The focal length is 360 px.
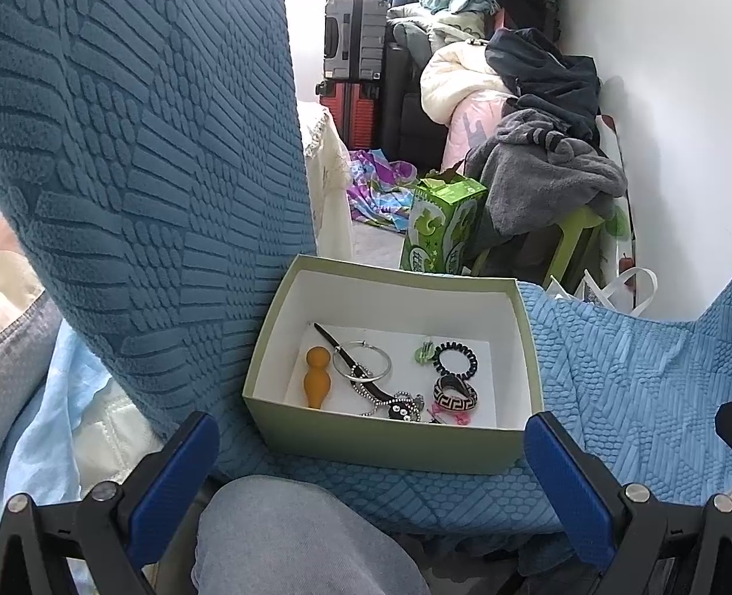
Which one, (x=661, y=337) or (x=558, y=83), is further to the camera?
(x=558, y=83)

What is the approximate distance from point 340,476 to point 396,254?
0.97m

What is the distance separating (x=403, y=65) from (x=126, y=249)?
4.787 ft

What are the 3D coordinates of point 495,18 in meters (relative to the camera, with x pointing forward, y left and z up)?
(1.056, -0.505, 1.117)

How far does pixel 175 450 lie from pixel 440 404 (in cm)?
32.2

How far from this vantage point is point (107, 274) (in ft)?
0.46

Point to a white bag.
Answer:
[620, 285]

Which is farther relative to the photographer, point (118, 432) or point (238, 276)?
point (238, 276)

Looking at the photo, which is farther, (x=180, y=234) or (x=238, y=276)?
(x=238, y=276)

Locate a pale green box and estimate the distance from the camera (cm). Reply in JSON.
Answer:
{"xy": [394, 448], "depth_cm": 28.5}

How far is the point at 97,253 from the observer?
131mm

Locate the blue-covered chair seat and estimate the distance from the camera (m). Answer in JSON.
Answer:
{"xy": [630, 386], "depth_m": 0.400}

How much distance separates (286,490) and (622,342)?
513mm

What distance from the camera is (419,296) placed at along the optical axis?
389 millimetres

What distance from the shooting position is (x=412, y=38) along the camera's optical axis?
1.19 meters

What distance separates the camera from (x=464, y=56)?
1.03 m

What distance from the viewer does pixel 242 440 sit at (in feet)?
0.90

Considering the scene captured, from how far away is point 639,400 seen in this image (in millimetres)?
382

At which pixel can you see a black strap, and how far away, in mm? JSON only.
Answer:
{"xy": [340, 353], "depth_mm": 412}

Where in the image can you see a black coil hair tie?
[456,362]

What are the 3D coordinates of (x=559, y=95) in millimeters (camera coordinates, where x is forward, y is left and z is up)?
(788, -532, 566)

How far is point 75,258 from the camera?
11.9cm

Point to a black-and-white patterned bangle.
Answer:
(453,395)
